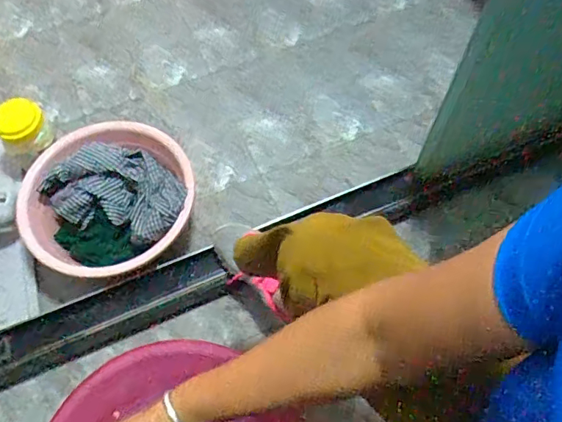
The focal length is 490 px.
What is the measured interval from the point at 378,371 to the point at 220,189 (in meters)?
0.70

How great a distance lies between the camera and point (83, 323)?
2.848 ft

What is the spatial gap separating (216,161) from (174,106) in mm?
188

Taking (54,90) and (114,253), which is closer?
(114,253)

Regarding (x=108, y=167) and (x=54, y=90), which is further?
(x=54, y=90)

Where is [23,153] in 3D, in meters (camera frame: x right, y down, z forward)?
(-0.509, -0.114, 0.967)

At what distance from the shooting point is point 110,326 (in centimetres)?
88.0

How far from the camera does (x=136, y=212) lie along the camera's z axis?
2.858 ft

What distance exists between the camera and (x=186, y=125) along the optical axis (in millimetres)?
1121

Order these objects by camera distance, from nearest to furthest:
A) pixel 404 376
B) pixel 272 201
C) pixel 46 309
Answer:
pixel 404 376 → pixel 46 309 → pixel 272 201

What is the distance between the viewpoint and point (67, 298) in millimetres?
876

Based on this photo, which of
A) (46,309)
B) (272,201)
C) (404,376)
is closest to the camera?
(404,376)

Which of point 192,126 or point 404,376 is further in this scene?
point 192,126

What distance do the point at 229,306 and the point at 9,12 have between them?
37.13 inches

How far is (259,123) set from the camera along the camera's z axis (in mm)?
1096

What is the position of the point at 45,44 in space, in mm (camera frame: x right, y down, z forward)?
(-551, -389, 1144)

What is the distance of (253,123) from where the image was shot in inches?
43.01

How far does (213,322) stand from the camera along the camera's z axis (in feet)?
2.96

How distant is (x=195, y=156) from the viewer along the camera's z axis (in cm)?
104.6

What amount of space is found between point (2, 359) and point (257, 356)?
23.25 inches

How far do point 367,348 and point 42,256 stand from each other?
632 millimetres

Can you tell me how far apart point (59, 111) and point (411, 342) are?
102.0cm

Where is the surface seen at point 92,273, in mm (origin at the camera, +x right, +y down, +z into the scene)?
(-325, 107, 842)
